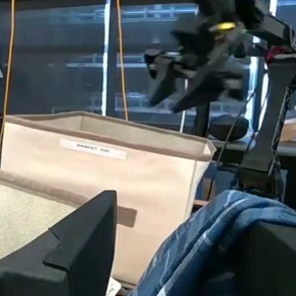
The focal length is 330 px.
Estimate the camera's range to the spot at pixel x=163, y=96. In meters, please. 0.536
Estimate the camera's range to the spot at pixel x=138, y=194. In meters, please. 0.455
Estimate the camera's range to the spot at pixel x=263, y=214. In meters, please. 0.085
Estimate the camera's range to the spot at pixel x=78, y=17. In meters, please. 3.104
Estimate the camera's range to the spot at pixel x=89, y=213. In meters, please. 0.086
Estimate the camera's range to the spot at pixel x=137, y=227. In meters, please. 0.463
